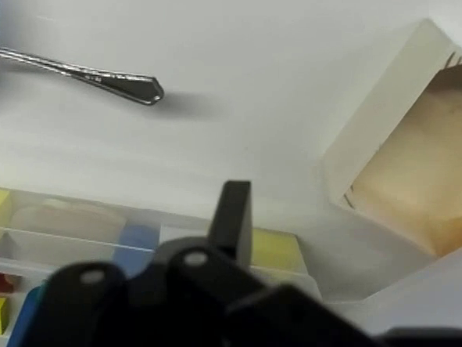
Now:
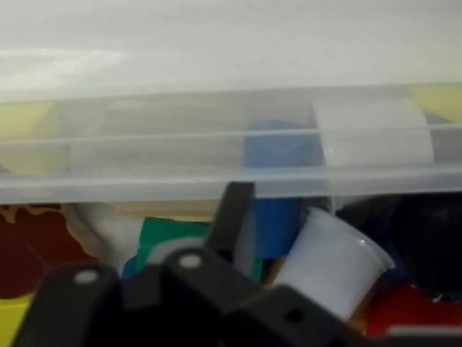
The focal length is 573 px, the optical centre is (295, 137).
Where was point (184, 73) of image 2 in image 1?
[90, 189]
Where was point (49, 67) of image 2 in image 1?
[10, 171]
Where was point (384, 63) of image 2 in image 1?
[208, 206]
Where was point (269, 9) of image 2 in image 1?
[147, 166]
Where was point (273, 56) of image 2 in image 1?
[145, 191]
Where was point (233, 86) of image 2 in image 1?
[118, 202]
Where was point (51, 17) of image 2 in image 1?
[18, 146]
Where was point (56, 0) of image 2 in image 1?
[24, 138]
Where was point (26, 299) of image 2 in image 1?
out of view
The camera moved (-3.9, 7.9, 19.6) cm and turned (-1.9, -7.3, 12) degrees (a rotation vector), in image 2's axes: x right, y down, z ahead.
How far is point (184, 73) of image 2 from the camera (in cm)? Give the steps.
Match in image 1: (90, 189)
Lens distortion: small
Without the rotation = (90, 189) rotated by (1.9, 7.3, -12) degrees = (182, 201)
Shift in y = 201 - 73 = 128 px
Pixels from centre = 201 - 137 = 64 px
Depth = (focal length * move down - pixels from centre * move ahead) / shift = (573 * 7.9 - 64 * 19.6) / 128 = (4526.7 - 1254.4) / 128 = 3272.3 / 128 = 25.6 cm
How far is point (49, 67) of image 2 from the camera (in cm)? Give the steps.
Match in image 1: (10, 171)
Lens distortion: small
Without the rotation = (10, 171) rotated by (1.9, 7.3, -12) degrees = (107, 199)
Shift in y = 199 - 67 = 132 px
Pixels from centre = 199 - 137 = 62 px
Depth = (focal length * move down - pixels from centre * move ahead) / shift = (573 * 7.9 - 62 * 19.6) / 132 = (4526.7 - 1215.2) / 132 = 3311.5 / 132 = 25.1 cm
